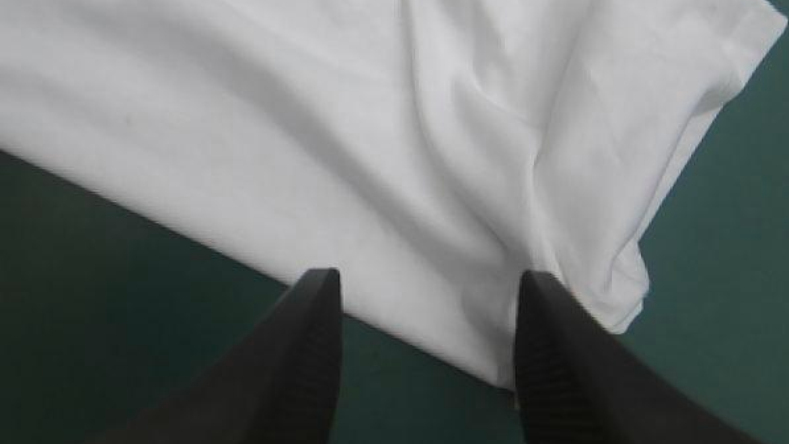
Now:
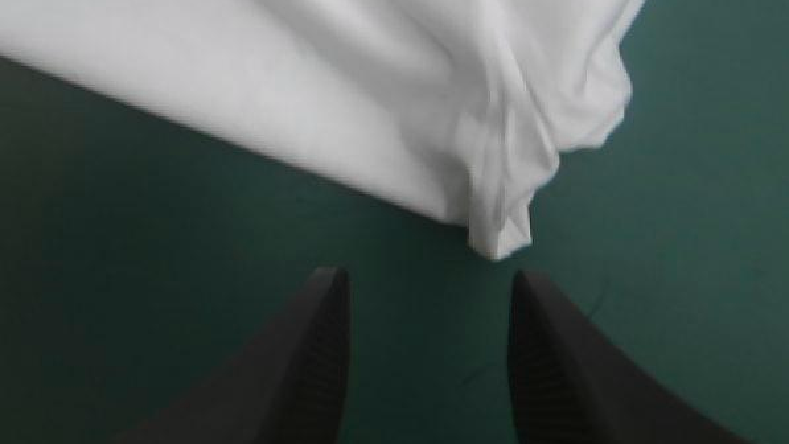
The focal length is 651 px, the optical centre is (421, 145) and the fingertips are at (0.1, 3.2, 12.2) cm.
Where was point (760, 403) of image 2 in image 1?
out of view
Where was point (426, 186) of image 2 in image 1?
[482, 353]
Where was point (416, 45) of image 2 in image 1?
[478, 235]
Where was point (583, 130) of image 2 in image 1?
[609, 321]
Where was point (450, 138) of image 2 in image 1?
[503, 315]
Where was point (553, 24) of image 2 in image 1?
[585, 233]
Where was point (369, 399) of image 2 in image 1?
out of view
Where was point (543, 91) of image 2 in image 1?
[578, 287]
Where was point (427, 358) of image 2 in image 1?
out of view
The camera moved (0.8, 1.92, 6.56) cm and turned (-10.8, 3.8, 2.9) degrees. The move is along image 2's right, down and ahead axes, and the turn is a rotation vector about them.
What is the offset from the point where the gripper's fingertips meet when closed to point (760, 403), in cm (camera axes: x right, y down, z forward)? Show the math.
In image 1: out of view, so can't triangulate
Depth by eye ≈ 24.0 cm
Right of the camera = (x - centre x) × depth / focal length = (760 - 421) × 24.0 / 651 = 12.5 cm
Down from the camera = (y - centre y) × depth / focal length = (403 - 145) × 24.0 / 651 = 9.5 cm
Offset = (right, down, depth) - fingertips = (12.5, 9.5, 24.0) - (0.1, 3.2, 12.2) = (12.4, 6.3, 11.8) cm
Would the fingertips close on that exact spot? no
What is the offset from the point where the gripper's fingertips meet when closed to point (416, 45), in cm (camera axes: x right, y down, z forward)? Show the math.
In image 1: (478, 235)
Lens distortion: small
With the camera's turn undone = (478, 235) rotated by (10.8, -3.8, -2.9) degrees = (436, 110)
Disparity in y = 110 - 45 = 65 px
Pixels from centre = 110 - 145 = -35 px
Depth = (focal length × move down - pixels from centre × move ahead) / disparity = (651 × 1.92 - (-35) × 6.56) / 65 = (1249.92 - (-229.6)) / 65 = 1479.52 / 65 = 22.8 cm
Right of the camera = (x - centre x) × depth / focal length = (416 - 421) × 22.8 / 651 = -0.2 cm
Down from the camera = (y - centre y) × depth / focal length = (45 - 145) × 22.8 / 651 = -3.5 cm
Offset = (right, down, depth) - fingertips = (-0.2, -3.5, 22.8) - (0.1, 3.2, 12.2) = (-0.3, -6.7, 10.6) cm
Would the fingertips close on that exact spot? no
